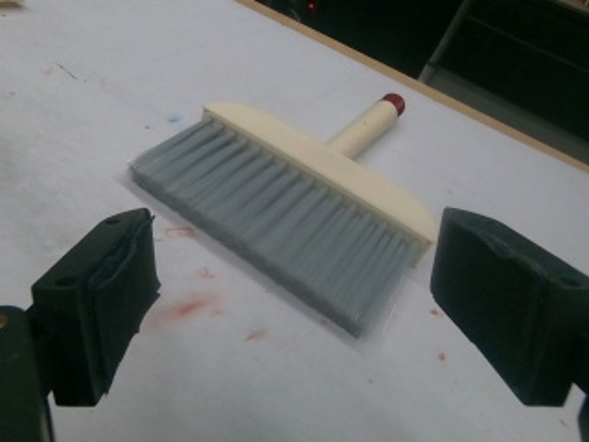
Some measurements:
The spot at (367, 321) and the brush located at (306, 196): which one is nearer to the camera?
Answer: the spot at (367, 321)
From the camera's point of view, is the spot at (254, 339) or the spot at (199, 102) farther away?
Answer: It's the spot at (199, 102).
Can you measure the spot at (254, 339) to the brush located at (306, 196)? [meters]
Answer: 0.09 m
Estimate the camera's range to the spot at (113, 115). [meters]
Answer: 0.25 m, roughly.
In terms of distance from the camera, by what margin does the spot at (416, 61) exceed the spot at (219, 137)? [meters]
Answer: Around 1.40 m deeper.
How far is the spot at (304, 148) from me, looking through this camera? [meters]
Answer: Close to 0.25 m.
